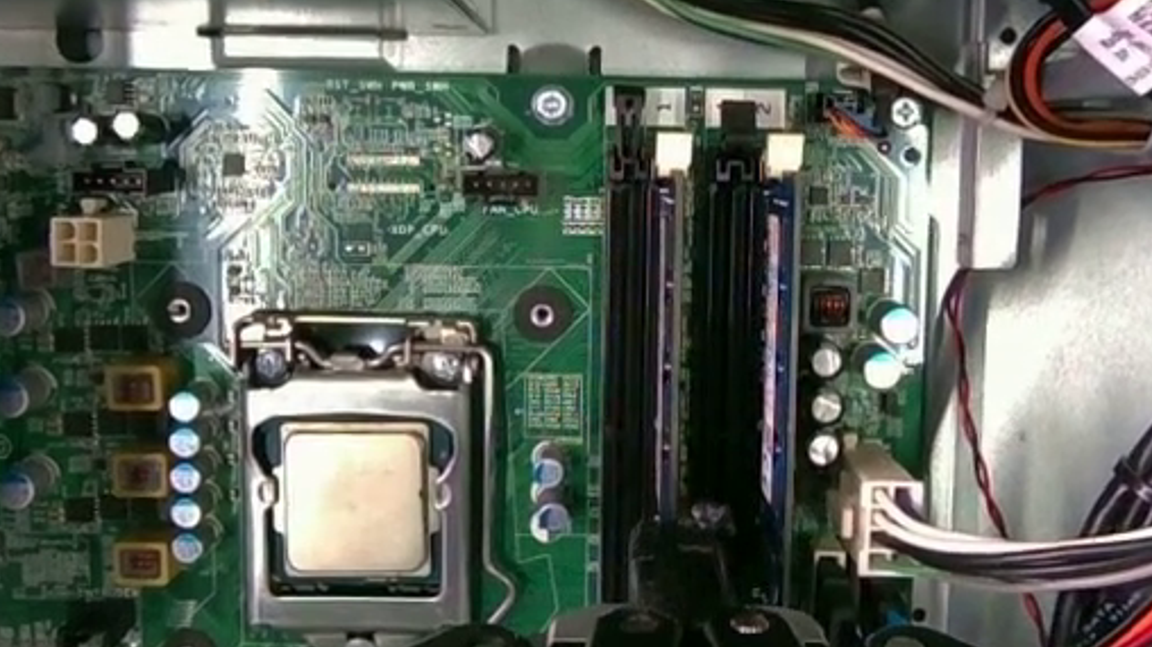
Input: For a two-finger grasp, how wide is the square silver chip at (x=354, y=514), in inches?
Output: 1.2 inches or so.
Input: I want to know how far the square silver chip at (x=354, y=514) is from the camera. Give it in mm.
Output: Maybe 184 millimeters.
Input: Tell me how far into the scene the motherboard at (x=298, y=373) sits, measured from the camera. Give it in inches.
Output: Around 7.2 inches.
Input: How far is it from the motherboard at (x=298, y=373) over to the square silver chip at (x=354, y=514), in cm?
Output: Roughly 3.1 centimeters in a straight line.
